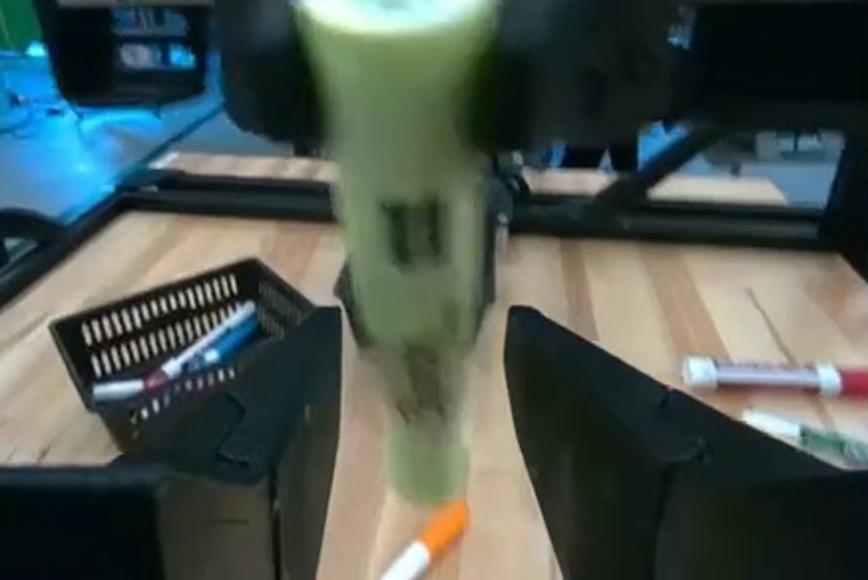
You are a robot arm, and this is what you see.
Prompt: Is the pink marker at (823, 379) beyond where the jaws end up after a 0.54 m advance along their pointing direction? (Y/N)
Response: N

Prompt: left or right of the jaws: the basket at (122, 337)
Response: left

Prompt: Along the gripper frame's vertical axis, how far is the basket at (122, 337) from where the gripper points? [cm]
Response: down: 17.2 cm

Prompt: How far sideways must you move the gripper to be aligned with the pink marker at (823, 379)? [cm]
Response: right: 28.1 cm

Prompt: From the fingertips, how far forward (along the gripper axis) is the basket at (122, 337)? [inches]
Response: 11.9 in

